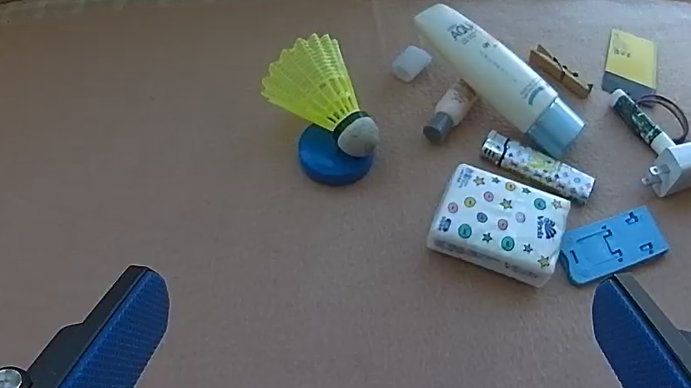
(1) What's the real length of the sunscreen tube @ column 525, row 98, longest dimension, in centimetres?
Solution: 14.2
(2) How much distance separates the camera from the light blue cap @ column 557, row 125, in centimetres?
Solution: 33.9
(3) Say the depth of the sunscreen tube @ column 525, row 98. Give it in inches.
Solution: 13.5
